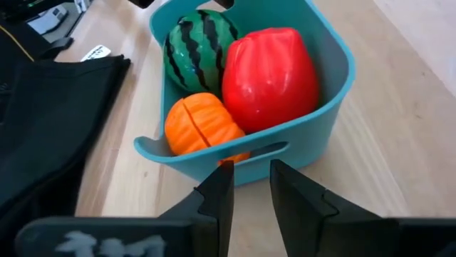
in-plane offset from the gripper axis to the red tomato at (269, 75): Right by 10 mm, up by 40 mm
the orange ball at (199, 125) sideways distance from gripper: Left by 25 mm
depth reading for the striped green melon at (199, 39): 148 mm
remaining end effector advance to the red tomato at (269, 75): 21 mm
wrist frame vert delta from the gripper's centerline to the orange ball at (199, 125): Up by 16 mm
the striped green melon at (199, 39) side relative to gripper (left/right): Left
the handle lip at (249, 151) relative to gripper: Left by 2 mm, up by 10 mm, back by 2 mm
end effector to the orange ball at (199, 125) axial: 15 mm
